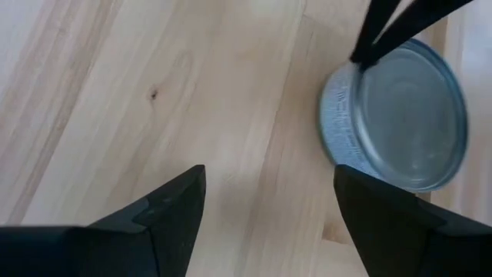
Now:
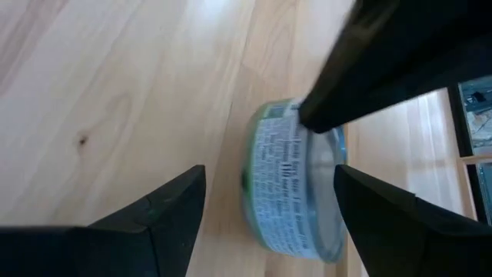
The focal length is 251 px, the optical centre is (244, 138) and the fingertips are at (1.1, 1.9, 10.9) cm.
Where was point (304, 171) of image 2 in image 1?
[350, 122]
